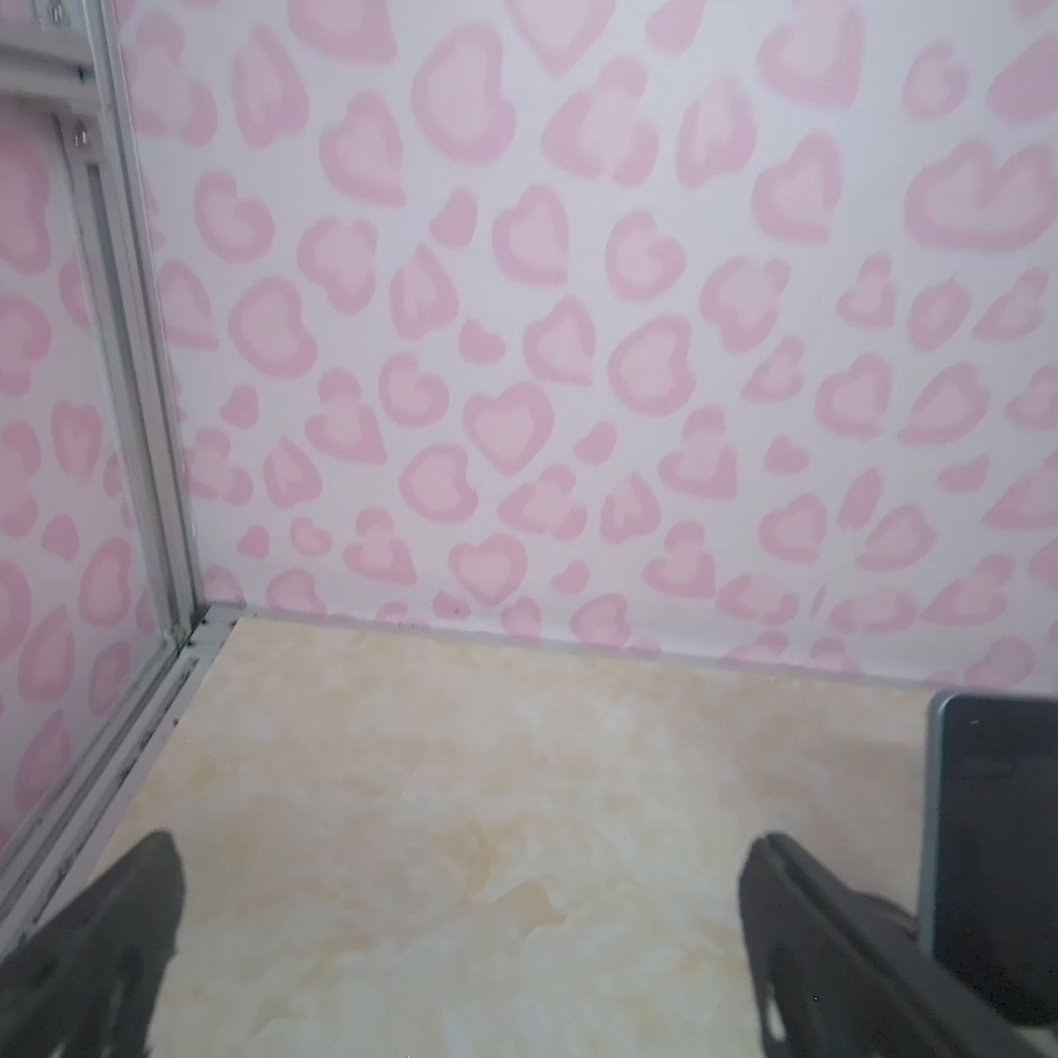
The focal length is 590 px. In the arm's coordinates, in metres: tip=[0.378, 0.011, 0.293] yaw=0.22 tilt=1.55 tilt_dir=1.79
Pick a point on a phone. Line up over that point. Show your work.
Phone: at (1003, 743)
Where the gripper would land: below the picture
Gap right in the picture ≈ 0.278 m
Gap up in the picture ≈ 0.146 m
Picture right, in the arm's axes = (cos(yaw), sin(yaw)) = (cos(0.22), sin(0.22)) = (0.976, 0.218)
Picture up, in the arm's axes = (-sin(yaw), cos(yaw)) = (-0.218, 0.976)
Move = gap right × picture right + gap up × picture up = 0.278 × (0.976, 0.218) + 0.146 × (-0.218, 0.976) = (0.240, 0.203) m
New position = tip + move = (0.378, 0.011) + (0.240, 0.203) = (0.618, 0.214) m
Length of the move = √(0.240² + 0.203²) = 0.314 m
Lined up before the move (within 0.02 m)? 0.314 ≥ 0.02, so no
